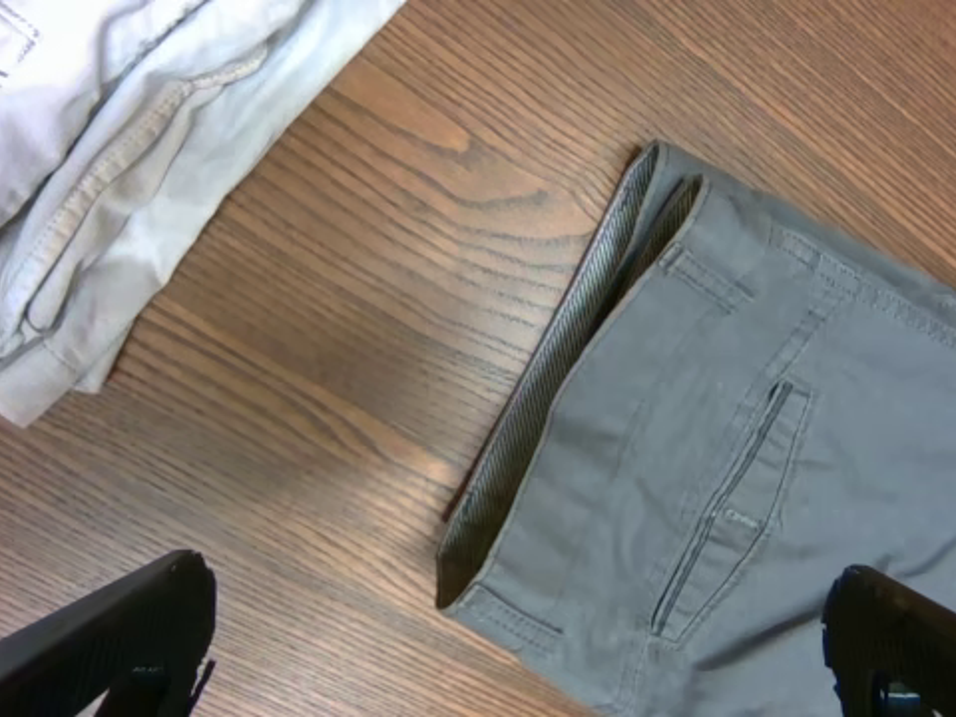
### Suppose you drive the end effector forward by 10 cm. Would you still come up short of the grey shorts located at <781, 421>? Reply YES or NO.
YES

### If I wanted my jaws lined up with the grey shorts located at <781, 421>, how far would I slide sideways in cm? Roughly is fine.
right by 13 cm

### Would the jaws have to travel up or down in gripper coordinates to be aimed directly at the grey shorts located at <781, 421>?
down

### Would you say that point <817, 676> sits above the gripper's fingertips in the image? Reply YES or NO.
NO

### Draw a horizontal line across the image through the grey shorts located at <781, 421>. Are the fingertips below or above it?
below

